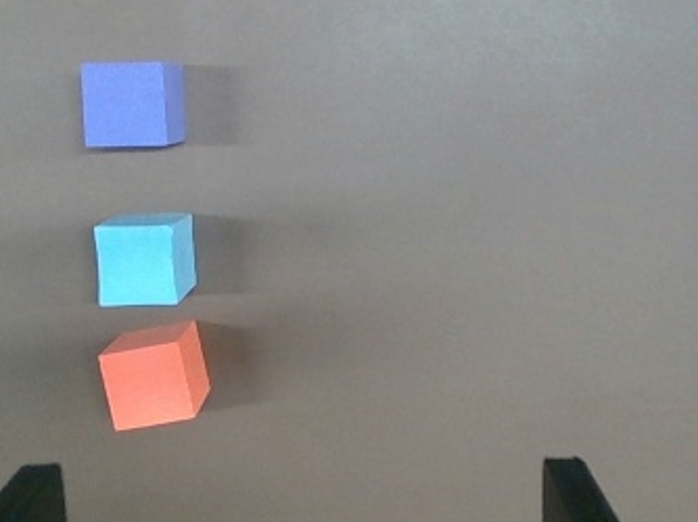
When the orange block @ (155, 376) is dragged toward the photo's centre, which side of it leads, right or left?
right
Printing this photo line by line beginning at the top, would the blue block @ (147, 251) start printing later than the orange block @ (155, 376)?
no
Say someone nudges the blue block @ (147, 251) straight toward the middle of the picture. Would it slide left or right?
right
